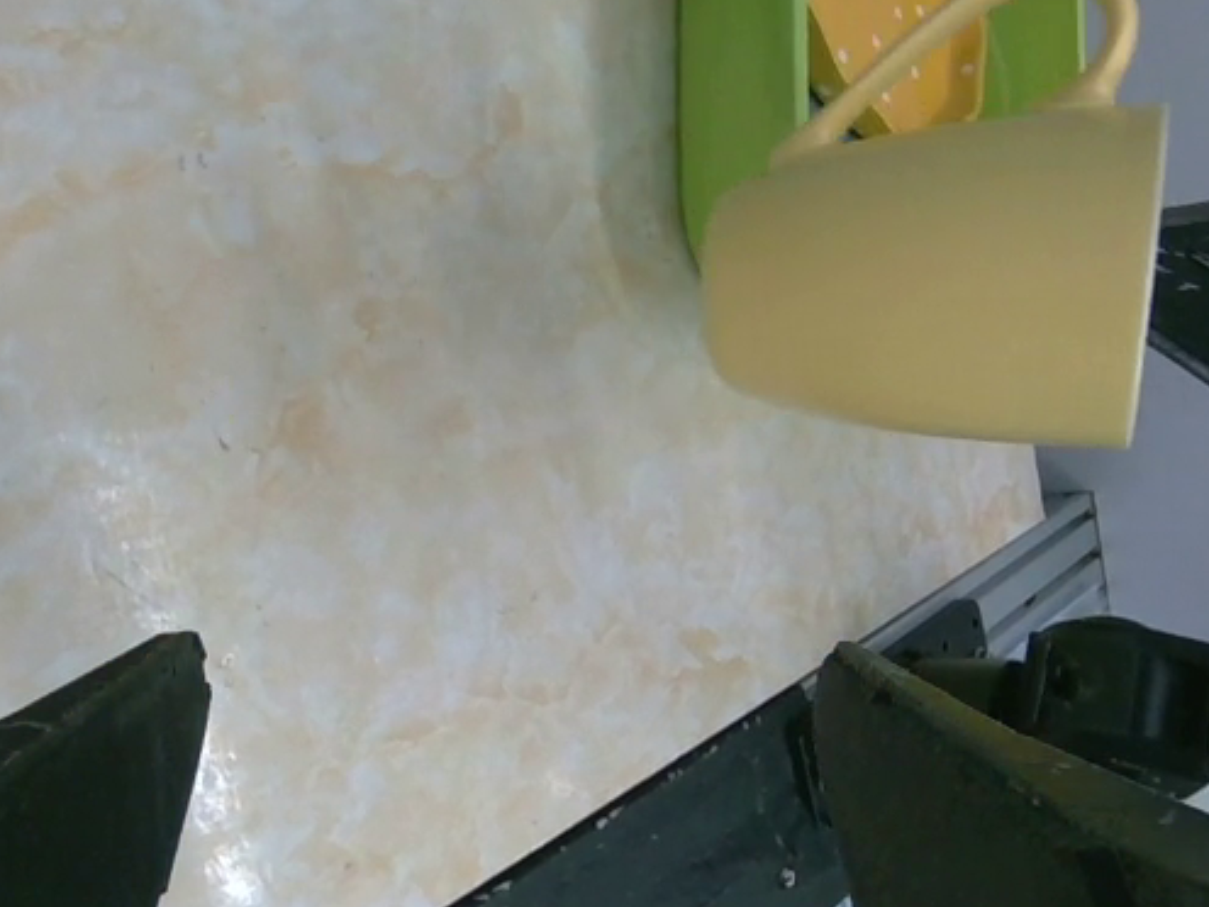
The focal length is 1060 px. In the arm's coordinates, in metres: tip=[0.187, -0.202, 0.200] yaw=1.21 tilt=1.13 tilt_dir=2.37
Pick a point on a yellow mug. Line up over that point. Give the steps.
Yellow mug: pixel (932, 257)
Spot straight below the gripper: (58, 657)
Error right in the image ~ 0.131 m
Error up in the image ~ 0.093 m
Image right, in the arm's axes = (cos(yaw), sin(yaw)) = (cos(1.21), sin(1.21)) = (0.353, 0.936)
Image up, in the arm's axes = (-sin(yaw), cos(yaw)) = (-0.936, 0.353)
Move = error right * image right + error up * image up = 0.131 * (0.353, 0.936) + 0.093 * (-0.936, 0.353) = (-0.041, 0.155) m
New position = tip + move = (0.187, -0.202) + (-0.041, 0.155) = (0.146, -0.047) m
Length of the move = sqrt((-0.041)**2 + 0.155**2) = 0.160 m
Lined up to begin with (within 0.02 m)? 0.160 >= 0.02, so no
